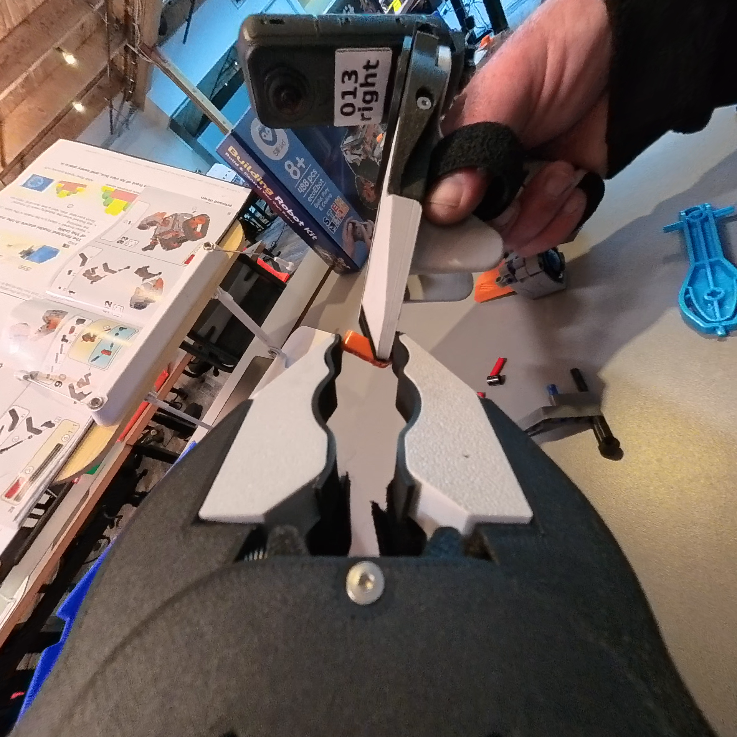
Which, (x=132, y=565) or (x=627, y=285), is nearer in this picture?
(x=132, y=565)

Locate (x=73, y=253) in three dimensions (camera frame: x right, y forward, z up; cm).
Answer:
(-33.1, 34.7, 12.9)

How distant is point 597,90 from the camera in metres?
0.138

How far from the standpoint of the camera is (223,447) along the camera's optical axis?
7.8cm

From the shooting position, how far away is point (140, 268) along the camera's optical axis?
0.332 metres

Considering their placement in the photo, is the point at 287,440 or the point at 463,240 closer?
the point at 287,440

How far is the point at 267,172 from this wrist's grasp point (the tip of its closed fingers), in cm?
33.0

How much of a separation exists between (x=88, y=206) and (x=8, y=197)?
3.91 inches

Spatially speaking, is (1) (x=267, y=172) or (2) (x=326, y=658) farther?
(1) (x=267, y=172)

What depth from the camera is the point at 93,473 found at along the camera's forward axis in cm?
153.3

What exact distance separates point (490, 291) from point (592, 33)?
0.150 m

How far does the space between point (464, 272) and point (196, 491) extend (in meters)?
0.128

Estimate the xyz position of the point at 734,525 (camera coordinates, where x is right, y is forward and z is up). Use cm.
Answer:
(14.7, 12.5, -6.3)

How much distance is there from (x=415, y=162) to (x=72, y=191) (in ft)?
1.599

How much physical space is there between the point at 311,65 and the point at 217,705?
0.758 ft

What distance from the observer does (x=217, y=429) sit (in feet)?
0.272

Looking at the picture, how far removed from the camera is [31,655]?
5.897 feet

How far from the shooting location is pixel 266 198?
0.411 m

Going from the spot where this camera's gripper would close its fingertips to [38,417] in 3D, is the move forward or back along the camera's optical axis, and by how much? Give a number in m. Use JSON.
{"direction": "forward", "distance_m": 0.121}

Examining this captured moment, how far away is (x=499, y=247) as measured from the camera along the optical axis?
0.139 m

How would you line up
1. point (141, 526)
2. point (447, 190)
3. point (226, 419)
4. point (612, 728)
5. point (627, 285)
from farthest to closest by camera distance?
point (627, 285), point (447, 190), point (226, 419), point (141, 526), point (612, 728)

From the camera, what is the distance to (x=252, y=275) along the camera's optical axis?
4.858 feet

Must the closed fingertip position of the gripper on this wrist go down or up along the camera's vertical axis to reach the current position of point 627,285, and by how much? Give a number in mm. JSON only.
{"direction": "up", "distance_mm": 39}

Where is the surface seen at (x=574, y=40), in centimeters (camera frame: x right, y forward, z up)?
(8.5, 12.7, 13.5)

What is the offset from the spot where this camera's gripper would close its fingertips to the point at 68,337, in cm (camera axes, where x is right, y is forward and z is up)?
(-28.5, 14.2, 1.4)

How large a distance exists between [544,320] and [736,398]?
105 millimetres

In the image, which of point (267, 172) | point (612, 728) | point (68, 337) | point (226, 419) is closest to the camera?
point (612, 728)
